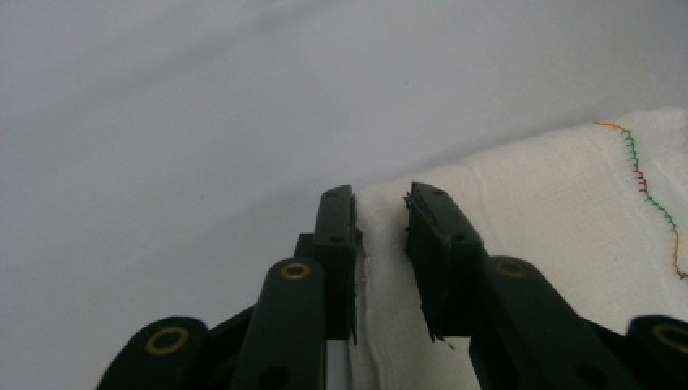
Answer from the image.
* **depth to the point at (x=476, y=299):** 2.8 in
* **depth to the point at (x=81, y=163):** 4.5 in
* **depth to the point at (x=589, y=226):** 4.0 in
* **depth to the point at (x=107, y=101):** 4.9 in
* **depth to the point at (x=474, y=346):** 2.8 in
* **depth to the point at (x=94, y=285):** 4.0 in
